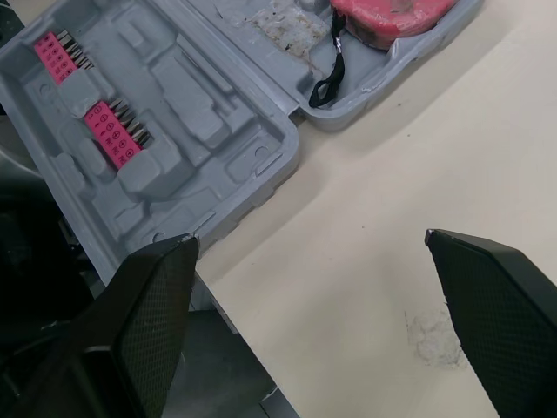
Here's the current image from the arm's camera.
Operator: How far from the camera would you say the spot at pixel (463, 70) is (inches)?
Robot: 7.1
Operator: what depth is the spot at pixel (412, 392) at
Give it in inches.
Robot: 5.8
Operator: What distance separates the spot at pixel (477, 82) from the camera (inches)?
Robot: 7.0
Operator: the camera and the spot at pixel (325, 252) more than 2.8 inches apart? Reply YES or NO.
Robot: YES
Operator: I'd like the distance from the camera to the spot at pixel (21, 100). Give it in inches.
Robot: 8.6
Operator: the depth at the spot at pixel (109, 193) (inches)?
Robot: 7.4
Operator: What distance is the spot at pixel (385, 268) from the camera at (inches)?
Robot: 6.4
